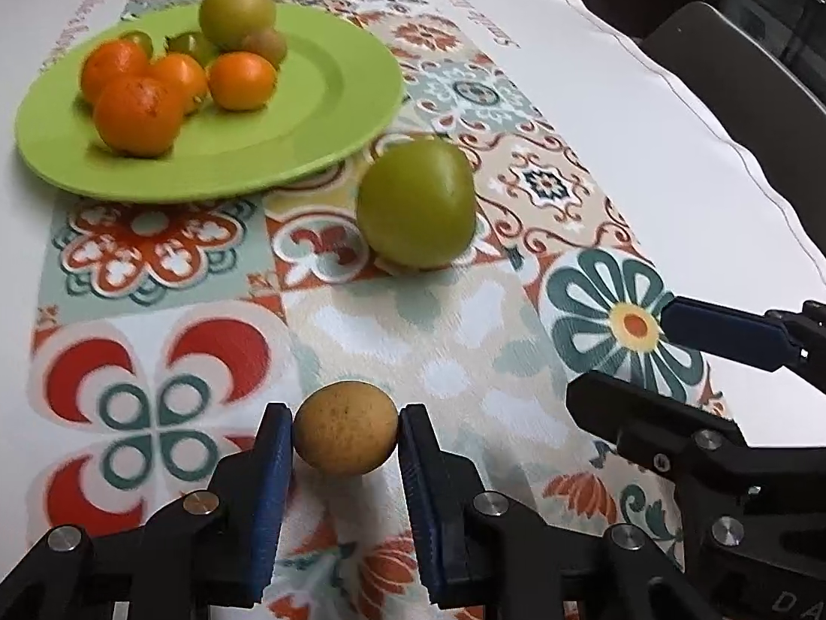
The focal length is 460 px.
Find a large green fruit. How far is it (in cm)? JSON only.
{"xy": [418, 191], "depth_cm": 14.9}
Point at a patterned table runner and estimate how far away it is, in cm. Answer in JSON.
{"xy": [176, 320], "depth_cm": 15.8}
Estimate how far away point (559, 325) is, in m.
0.174
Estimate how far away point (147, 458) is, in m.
0.129
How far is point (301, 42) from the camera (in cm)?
26.6
